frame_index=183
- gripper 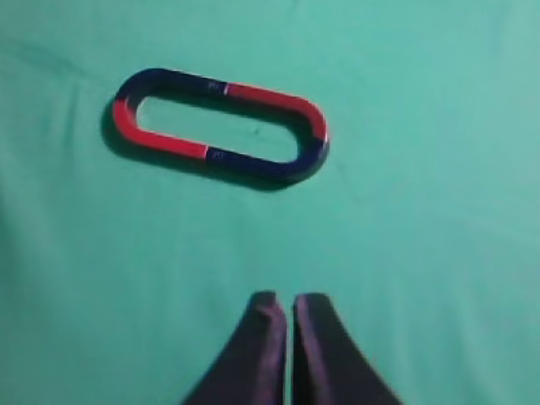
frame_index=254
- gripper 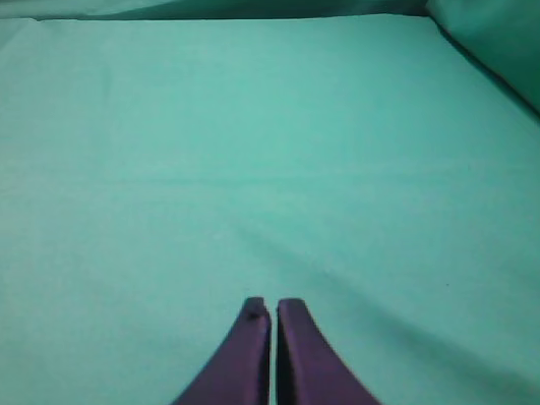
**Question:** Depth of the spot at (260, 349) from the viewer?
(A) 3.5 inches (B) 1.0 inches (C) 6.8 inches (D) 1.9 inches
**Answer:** (A) 3.5 inches

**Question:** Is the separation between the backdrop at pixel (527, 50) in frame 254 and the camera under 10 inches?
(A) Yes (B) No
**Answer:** (B) No

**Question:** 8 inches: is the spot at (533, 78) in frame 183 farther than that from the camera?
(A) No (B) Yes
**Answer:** (B) Yes

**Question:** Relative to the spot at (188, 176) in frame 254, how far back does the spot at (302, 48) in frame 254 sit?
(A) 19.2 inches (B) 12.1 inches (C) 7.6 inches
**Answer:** (C) 7.6 inches

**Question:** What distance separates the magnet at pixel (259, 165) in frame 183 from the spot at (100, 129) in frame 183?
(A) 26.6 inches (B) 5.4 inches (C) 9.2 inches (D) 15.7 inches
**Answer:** (B) 5.4 inches

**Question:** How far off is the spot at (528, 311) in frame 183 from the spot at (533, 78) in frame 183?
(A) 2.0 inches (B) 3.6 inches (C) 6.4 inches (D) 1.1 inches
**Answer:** (C) 6.4 inches

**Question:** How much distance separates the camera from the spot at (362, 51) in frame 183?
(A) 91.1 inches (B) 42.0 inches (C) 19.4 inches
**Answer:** (C) 19.4 inches

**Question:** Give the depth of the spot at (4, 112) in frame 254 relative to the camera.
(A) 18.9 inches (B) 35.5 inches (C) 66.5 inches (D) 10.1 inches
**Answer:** (A) 18.9 inches

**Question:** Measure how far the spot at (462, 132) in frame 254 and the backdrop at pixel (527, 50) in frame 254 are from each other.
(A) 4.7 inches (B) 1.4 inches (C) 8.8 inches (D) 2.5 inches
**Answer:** (A) 4.7 inches

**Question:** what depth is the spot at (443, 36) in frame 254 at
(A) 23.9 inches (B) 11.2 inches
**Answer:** (A) 23.9 inches

